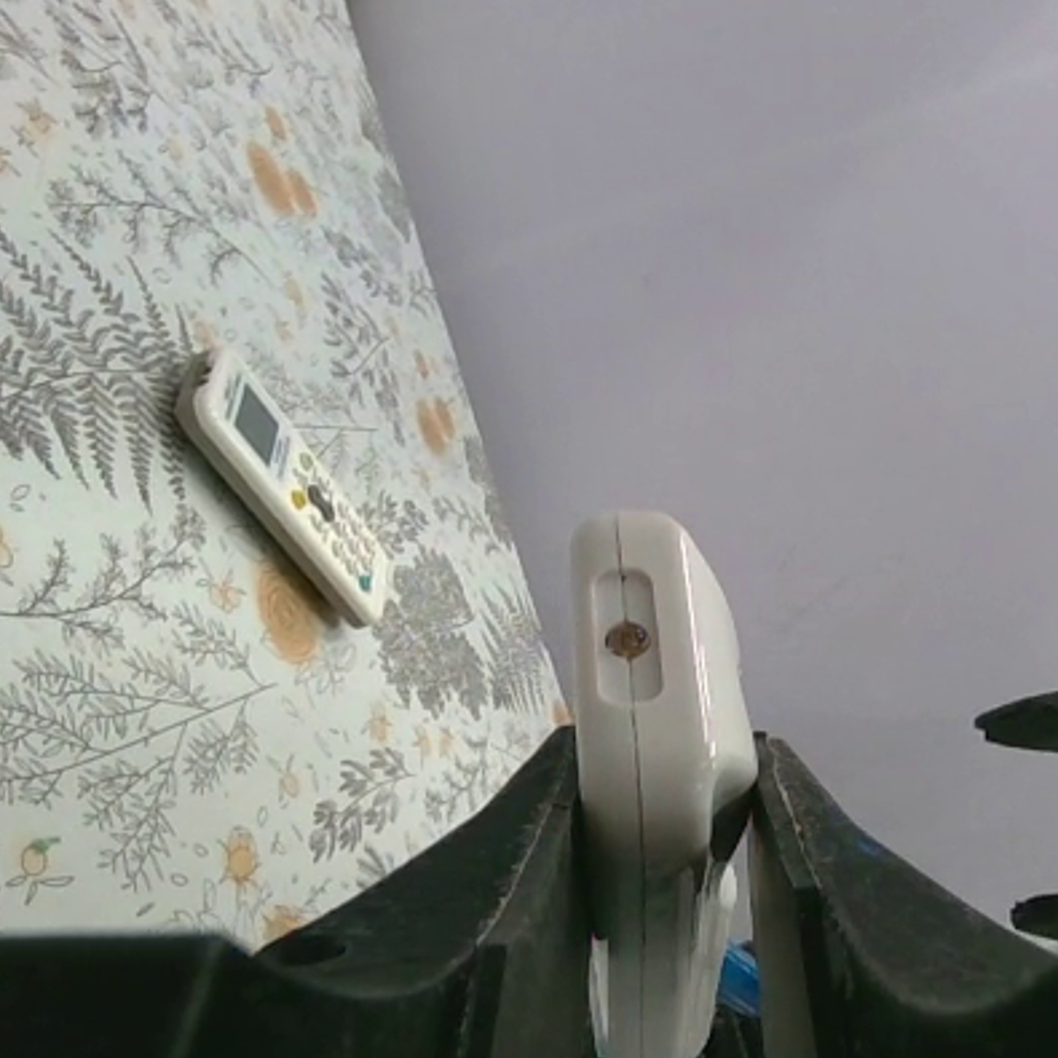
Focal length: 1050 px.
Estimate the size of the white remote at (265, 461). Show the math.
Actual size ≈ 12.9 cm
Edges: (190, 367), (381, 606)
Size in the image = √((381 − 190)² + (606 − 367)²) = 306 px
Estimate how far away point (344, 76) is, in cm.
73.8
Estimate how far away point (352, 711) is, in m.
0.47
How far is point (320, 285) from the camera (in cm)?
57.9
